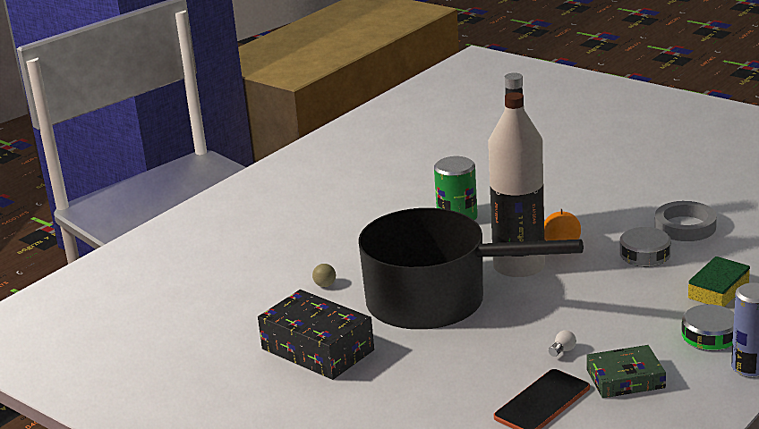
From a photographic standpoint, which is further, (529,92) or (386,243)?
(529,92)

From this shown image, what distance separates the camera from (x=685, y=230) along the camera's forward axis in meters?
2.307

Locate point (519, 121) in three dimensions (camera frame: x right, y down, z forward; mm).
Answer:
(224, -149, 2145)

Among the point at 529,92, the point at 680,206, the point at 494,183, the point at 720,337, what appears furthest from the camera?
the point at 529,92

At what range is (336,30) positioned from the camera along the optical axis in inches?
152.75

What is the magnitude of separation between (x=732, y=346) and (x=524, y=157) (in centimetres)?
44.3

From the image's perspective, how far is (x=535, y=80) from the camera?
299.8 centimetres

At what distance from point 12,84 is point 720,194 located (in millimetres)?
2970

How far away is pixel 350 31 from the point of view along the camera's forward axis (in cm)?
386.5

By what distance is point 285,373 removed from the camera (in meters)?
2.053

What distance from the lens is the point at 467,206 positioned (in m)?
2.406

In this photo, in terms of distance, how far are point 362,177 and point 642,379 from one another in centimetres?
86.8

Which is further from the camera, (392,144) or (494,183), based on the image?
(392,144)

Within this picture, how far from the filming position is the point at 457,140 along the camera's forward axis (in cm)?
274.9

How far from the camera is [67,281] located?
7.717 feet

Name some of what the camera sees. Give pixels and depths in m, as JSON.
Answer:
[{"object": "box", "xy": [316, 333], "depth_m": 2.030}, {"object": "phone", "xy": [541, 400], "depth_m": 1.928}]

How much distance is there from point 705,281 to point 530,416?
427 millimetres

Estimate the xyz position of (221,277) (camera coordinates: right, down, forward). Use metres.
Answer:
(-0.273, 0.109, 2.326)
